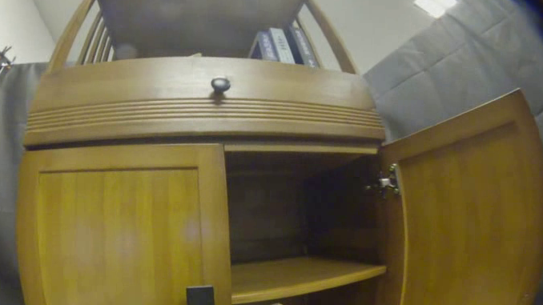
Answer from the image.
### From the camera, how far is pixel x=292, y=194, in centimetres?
Its depth is about 75.9 cm.

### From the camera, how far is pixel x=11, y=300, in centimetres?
Its depth is about 39.6 cm.

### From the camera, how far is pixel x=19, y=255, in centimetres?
Its depth is about 17.9 cm.

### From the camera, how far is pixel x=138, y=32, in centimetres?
Its depth is about 73.5 cm.

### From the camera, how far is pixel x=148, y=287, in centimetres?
Its depth is about 24.2 cm.

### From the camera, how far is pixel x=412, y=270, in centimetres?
Its depth is about 32.6 cm.

